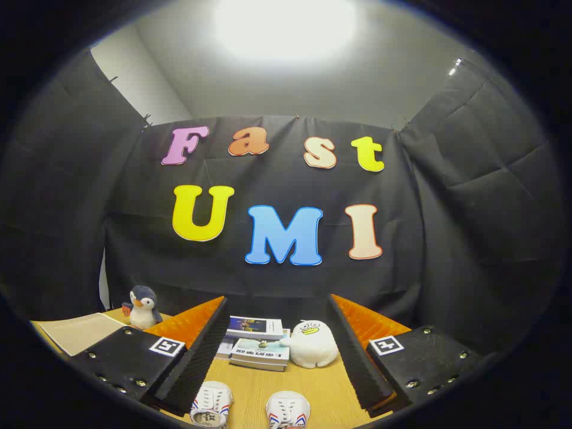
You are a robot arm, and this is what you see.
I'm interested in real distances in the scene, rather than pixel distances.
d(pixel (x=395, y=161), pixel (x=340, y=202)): 0.476 meters
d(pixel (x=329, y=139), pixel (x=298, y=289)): 0.939 meters
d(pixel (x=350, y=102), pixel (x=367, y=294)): 2.568 meters
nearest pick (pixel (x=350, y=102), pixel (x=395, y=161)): pixel (x=395, y=161)
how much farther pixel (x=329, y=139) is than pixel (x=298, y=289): 0.221 meters
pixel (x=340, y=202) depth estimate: 0.937 meters
